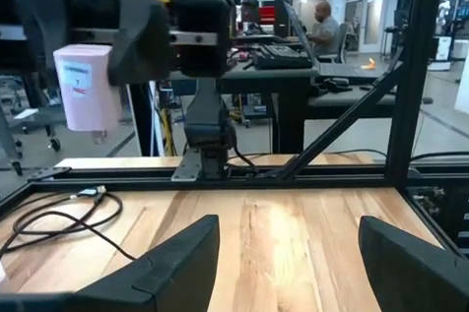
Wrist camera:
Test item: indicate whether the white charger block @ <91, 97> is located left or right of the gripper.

left

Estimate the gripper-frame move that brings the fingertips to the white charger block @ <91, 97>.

10.6 cm left, 3.4 cm up, 8.6 cm forward

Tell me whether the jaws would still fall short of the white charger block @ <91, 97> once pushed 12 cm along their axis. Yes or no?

no

